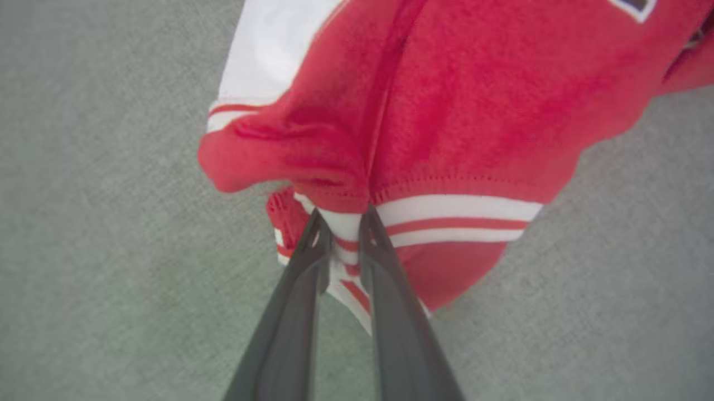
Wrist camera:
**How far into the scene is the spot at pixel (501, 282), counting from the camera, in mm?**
116 millimetres

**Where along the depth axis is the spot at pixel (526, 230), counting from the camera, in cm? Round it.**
12 centimetres

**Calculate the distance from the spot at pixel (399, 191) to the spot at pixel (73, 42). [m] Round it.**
0.18 metres

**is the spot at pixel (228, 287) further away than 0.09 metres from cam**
Yes

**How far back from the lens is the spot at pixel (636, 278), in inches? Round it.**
5 inches

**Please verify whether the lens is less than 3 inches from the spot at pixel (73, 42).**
No

